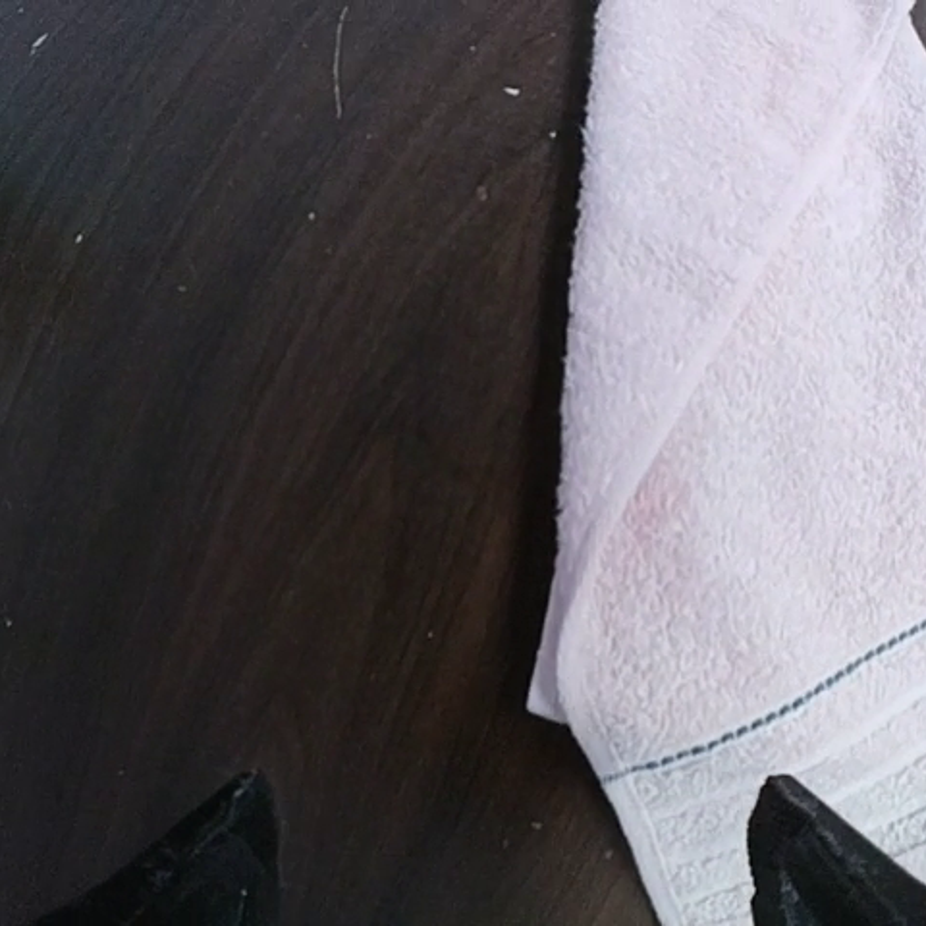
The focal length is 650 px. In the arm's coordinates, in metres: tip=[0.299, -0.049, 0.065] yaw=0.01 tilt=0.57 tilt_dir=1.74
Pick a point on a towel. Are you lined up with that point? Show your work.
Towel: at (818, 568)
Where the gripper would land: (536, 732)
Gap right in the picture ≈ 0.066 m
Gap up in the picture ≈ 0.040 m
Picture right, in the arm's axes = (cos(yaw), sin(yaw)) = (cos(0.01), sin(0.01)) = (1.000, 0.010)
Picture up, in the arm's axes = (-sin(yaw), cos(yaw)) = (-0.010, 1.000)
Move = gap right × picture right + gap up × picture up = 0.066 × (1.000, 0.010) + 0.040 × (-0.010, 1.000) = (0.066, 0.041) m
Target = tip + move = (0.299, -0.049) + (0.066, 0.041) = (0.365, -0.008) m
Length of the move = √(0.066² + 0.041²) = 0.078 m
Lined up (within 0.02 m)? 0.078 ≥ 0.02, so no
